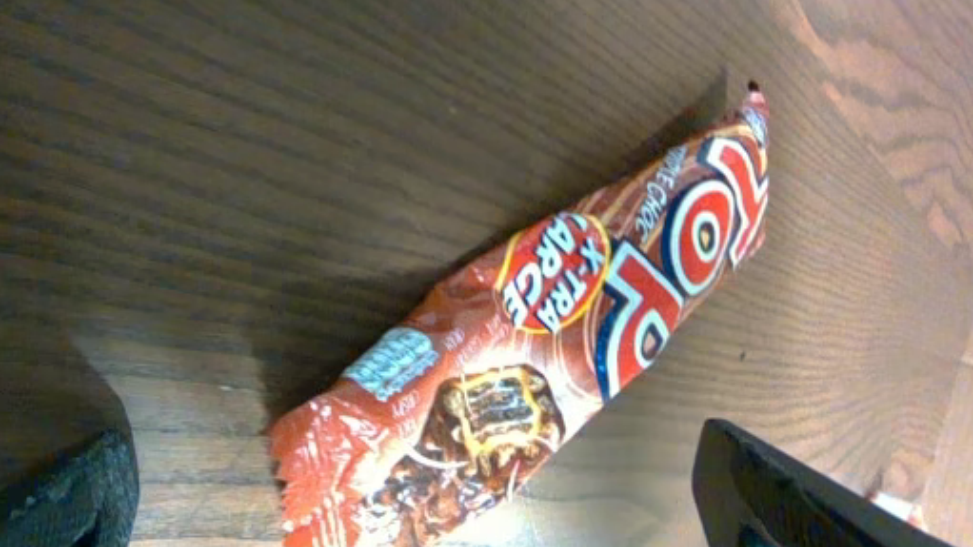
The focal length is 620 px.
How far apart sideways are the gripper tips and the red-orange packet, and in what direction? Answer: Right 3.0 centimetres.
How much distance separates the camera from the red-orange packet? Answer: Approx. 13.8 centimetres.
